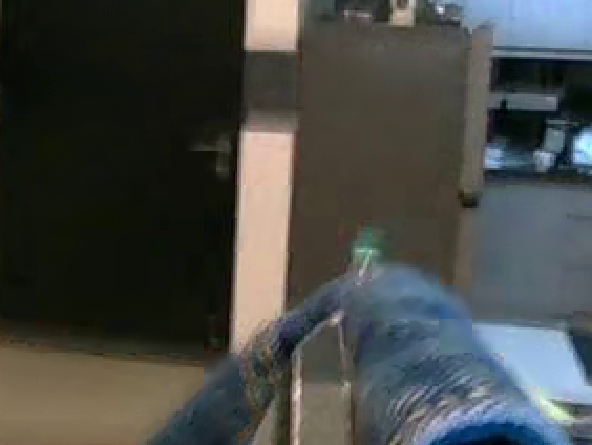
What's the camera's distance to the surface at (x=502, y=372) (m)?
0.091
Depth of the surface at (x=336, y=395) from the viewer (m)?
0.092
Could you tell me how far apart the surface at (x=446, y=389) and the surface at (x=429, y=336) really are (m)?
0.018
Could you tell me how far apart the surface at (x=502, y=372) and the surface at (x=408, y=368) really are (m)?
0.010
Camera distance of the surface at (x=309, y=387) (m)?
0.094
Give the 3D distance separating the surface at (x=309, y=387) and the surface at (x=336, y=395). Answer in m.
0.003
